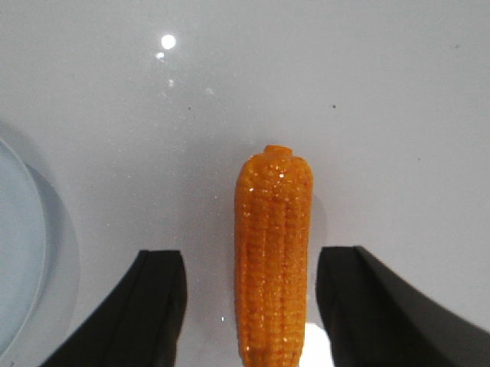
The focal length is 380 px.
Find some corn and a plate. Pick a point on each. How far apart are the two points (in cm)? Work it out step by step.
Corn: at (274, 183), depth: about 20.5 cm
Plate: at (23, 227), depth: about 25.2 cm
Gap across the image: about 16.6 cm
Depth gap = 25.2 - 20.5 = 4.7 cm
Total distance = sqrt(gap across the image^2 + depth gap^2) = sqrt(16.6^2 + 4.7^2) = 17.3 cm
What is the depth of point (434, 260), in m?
0.236
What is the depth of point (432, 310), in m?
0.079
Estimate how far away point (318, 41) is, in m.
0.264
